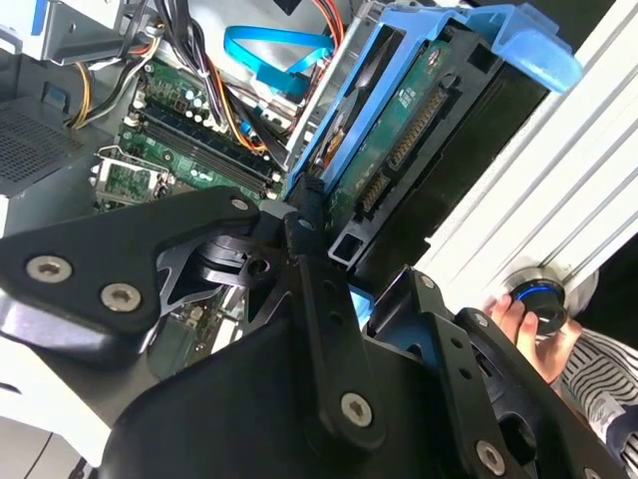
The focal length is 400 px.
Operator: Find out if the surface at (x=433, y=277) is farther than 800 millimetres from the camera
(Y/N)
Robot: N
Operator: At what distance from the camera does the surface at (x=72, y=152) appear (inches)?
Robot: 13.8 inches
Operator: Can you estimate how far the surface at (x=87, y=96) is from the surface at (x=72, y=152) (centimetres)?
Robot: 5.2 centimetres
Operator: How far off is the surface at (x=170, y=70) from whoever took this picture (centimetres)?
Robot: 36.2 centimetres
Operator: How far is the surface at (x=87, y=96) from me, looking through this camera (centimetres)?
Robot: 35.0 centimetres
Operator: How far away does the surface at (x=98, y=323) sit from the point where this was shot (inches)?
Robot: 2.4 inches
